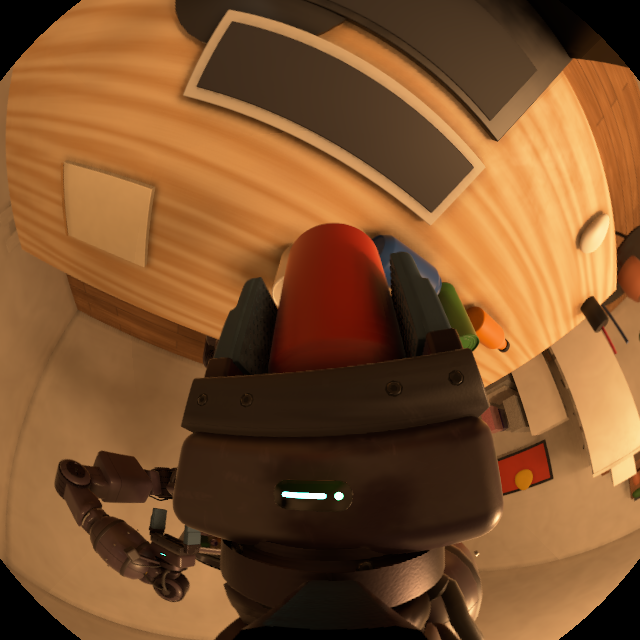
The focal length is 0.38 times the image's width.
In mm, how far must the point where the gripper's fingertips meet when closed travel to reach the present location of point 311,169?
212

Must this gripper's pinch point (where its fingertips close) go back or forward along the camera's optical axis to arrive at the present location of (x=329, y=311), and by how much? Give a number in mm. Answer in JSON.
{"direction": "back", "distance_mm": 35}

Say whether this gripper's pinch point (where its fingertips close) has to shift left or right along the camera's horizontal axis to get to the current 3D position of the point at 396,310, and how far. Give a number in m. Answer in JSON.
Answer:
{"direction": "right", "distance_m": 0.033}

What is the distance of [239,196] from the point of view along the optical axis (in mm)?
281

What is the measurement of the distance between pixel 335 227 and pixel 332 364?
0.307 ft

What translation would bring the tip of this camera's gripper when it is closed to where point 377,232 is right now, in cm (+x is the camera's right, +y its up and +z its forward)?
(7.7, 11.0, 19.3)

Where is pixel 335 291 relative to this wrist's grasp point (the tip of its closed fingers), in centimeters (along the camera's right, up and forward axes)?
(0.1, -0.4, -2.8)

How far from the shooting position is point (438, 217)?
0.296m

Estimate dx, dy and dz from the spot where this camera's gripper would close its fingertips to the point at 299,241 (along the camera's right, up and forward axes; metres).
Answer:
(-0.019, 0.034, 0.017)

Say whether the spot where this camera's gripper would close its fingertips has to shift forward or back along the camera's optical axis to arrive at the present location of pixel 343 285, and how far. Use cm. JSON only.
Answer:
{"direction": "back", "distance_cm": 2.5}

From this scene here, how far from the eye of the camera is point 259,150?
235 mm

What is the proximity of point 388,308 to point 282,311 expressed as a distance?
50mm

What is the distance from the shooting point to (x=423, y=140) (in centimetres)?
20.1

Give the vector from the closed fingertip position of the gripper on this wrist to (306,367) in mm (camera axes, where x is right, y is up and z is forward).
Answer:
(-11, -33, -44)

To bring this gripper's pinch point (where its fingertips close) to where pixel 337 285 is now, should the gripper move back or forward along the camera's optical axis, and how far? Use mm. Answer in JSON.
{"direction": "back", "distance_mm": 25}

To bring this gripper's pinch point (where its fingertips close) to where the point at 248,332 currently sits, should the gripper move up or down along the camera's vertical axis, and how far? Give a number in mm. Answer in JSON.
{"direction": "down", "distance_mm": 21}

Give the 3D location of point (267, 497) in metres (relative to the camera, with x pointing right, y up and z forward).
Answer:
(-0.013, -0.044, 0.047)

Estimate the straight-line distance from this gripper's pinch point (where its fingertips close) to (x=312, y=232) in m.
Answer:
0.043

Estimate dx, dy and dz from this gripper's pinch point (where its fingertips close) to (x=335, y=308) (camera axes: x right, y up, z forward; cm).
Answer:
(0.0, -1.1, -3.5)

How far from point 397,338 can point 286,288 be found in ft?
0.201
